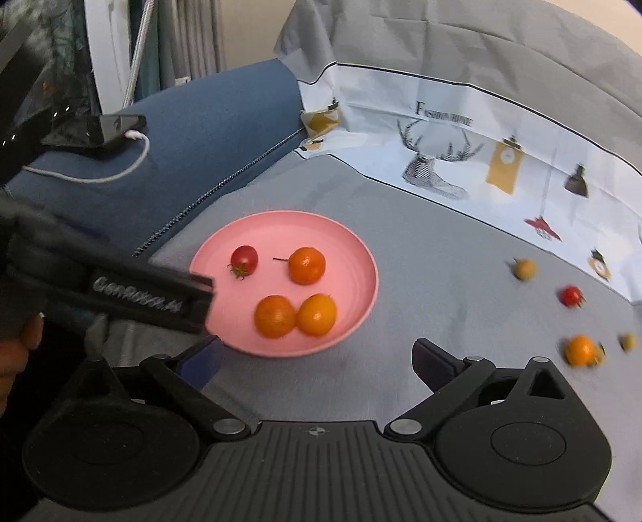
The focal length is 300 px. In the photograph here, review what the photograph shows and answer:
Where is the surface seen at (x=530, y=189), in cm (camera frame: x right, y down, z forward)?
(41.6, -15.7, 46.9)

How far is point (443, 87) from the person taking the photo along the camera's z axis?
0.47m

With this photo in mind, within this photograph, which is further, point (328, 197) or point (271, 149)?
point (271, 149)

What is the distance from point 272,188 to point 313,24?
0.41 metres

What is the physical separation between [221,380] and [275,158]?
1.321 ft

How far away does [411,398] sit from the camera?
0.24 metres

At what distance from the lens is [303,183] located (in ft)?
1.48

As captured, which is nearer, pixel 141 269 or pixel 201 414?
pixel 201 414

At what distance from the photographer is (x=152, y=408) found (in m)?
0.06

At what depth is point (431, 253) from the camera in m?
0.38

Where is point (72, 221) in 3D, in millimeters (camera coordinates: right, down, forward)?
(-238, -47, 215)

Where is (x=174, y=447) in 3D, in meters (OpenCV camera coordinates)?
(-0.029, 0.035, 0.047)

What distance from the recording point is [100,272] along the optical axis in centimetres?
8.4

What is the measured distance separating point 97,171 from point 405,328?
1.180 feet

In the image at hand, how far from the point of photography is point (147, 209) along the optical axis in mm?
297

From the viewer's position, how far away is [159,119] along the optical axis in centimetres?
30.7

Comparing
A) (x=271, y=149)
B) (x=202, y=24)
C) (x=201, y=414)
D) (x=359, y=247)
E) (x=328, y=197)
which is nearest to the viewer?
(x=201, y=414)

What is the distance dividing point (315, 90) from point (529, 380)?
588 millimetres

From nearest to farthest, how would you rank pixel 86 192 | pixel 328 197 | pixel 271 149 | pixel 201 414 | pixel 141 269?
1. pixel 201 414
2. pixel 141 269
3. pixel 86 192
4. pixel 328 197
5. pixel 271 149

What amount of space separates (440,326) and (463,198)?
0.895ft

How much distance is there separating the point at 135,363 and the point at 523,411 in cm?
29.5

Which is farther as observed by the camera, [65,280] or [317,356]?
[317,356]

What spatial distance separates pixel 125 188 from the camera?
0.851 ft
